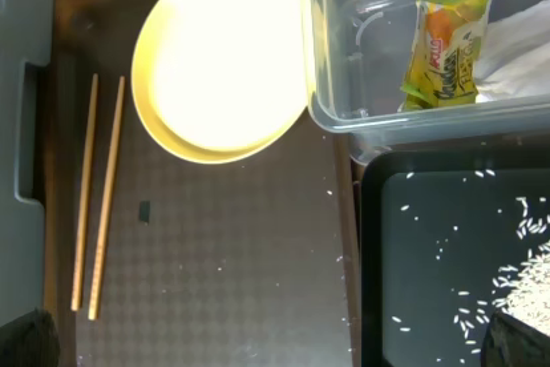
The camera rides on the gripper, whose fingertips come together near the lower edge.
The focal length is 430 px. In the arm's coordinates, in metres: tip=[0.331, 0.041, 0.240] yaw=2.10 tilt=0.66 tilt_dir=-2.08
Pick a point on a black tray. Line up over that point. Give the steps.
Black tray: pixel (415, 282)
Where the gripper would land: (387, 279)
Offset right in the image ~ 0.020 m
Offset up in the image ~ -0.001 m
Image right, in the arm's axes = (cos(yaw), sin(yaw)) = (cos(2.10), sin(2.10)) = (-0.505, 0.863)
Image up, in the arm's axes = (-sin(yaw), cos(yaw)) = (-0.863, -0.505)
Move = offset right * image right + offset up * image up = 0.020 * (-0.505, 0.863) + (-0.001) * (-0.863, -0.505) = (-0.009, 0.018) m
New position = tip + move = (0.331, 0.041) + (-0.009, 0.018) = (0.322, 0.059) m
Distance to move = sqrt((-0.009)**2 + 0.018**2) = 0.02012 m
Lined up before the move (within 0.02 m)? 0.02012 >= 0.02, so no
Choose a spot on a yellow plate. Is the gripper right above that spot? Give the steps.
Yellow plate: pixel (219, 81)
Where the gripper would land: (387, 279)
Offset right in the image ~ -0.140 m
Offset up in the image ~ 0.172 m
Image right, in the arm's axes = (cos(yaw), sin(yaw)) = (cos(2.10), sin(2.10)) = (-0.505, 0.863)
Image up, in the arm's axes = (-sin(yaw), cos(yaw)) = (-0.863, -0.505)
Move = offset right * image right + offset up * image up = -0.140 * (-0.505, 0.863) + 0.172 * (-0.863, -0.505) = (-0.078, -0.208) m
New position = tip + move = (0.331, 0.041) + (-0.078, -0.208) = (0.253, -0.167) m
Distance to move = sqrt((-0.078)**2 + (-0.208)**2) = 0.222 m
Lined up (within 0.02 m)? 0.222 >= 0.02, so no
